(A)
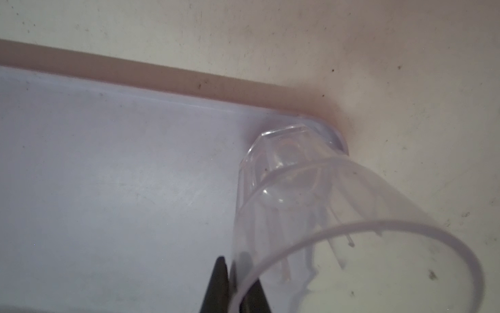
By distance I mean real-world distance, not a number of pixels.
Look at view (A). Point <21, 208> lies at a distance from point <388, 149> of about 29.1 centimetres.
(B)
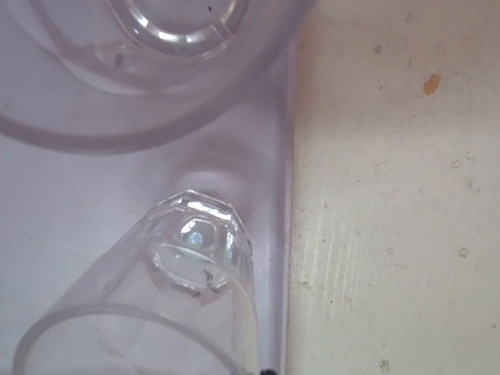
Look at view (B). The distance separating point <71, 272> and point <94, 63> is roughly 9.3 centimetres.
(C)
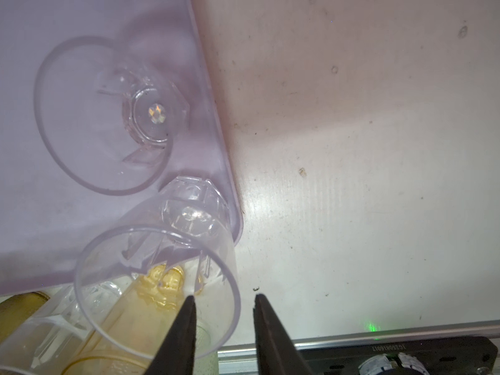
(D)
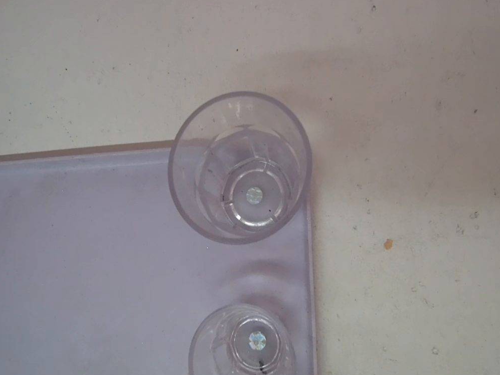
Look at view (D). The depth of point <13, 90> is 34.3 centimetres.
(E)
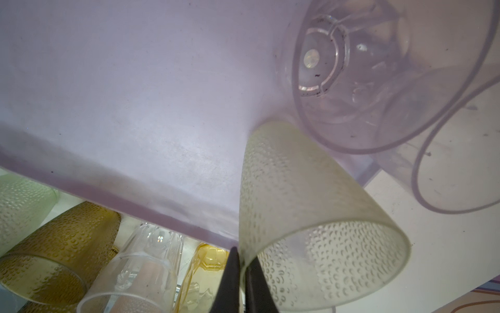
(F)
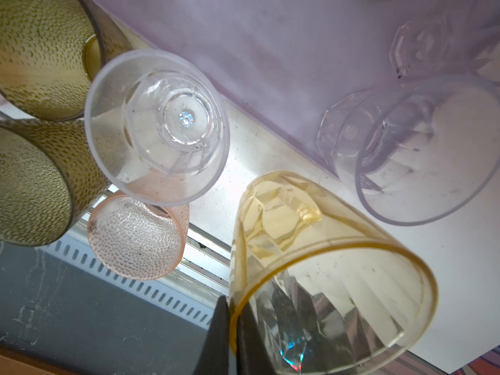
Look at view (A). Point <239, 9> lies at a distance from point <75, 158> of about 15.1 centimetres.
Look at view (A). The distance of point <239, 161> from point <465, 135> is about 16.3 centimetres.
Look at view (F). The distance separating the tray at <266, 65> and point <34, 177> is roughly 21.5 centimetres.
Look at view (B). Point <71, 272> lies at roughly 17.3 centimetres from the camera.
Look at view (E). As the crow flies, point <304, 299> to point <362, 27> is 20.1 centimetres.
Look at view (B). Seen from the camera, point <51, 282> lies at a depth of 17.5 centimetres.
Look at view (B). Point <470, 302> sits 17.8 centimetres from the camera.
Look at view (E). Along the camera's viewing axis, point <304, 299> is 11.8 centimetres out.
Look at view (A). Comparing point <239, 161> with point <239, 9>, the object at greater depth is point <239, 161>.
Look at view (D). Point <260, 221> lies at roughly 27.3 centimetres from the camera.
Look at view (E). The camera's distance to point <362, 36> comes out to 14.6 centimetres.
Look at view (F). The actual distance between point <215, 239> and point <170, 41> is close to 19.4 centimetres.
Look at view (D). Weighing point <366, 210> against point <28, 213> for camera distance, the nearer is point <366, 210>.
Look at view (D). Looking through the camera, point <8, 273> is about 29.8 centimetres away.
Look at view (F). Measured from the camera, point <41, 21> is 12.8 centimetres away.
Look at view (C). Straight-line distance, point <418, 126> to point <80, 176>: 27.0 centimetres.
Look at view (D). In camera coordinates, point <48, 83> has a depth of 33.8 centimetres.
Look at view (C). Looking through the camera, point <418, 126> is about 17.0 centimetres away.
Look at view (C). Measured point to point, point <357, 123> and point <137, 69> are 16.3 centimetres apart.
